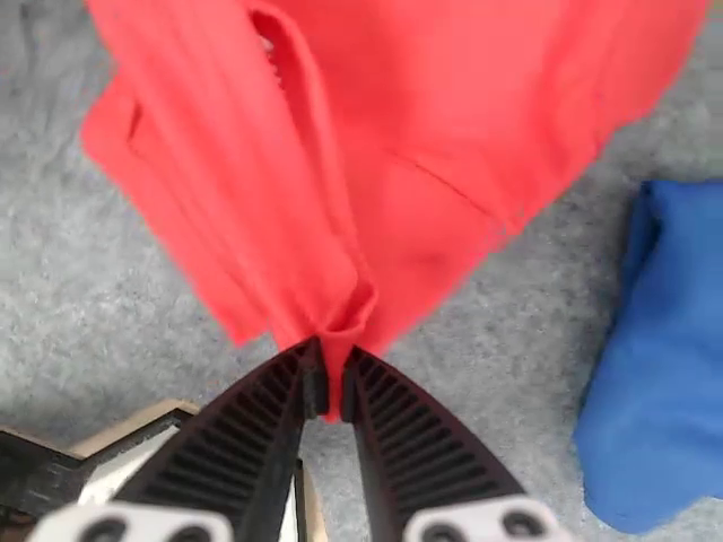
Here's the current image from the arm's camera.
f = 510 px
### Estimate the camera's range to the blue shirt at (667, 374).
The z-distance from the camera to the blue shirt at (667, 374) is 215mm.

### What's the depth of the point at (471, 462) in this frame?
Measured from the camera, the point at (471, 462) is 90mm away.

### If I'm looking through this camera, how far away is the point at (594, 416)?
Measured from the camera, the point at (594, 416) is 228mm away.

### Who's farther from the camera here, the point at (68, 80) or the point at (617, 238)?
Of the point at (68, 80) and the point at (617, 238), the more remote from the camera is the point at (617, 238).

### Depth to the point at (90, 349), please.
Seen from the camera, the point at (90, 349) lies at a depth of 231mm.

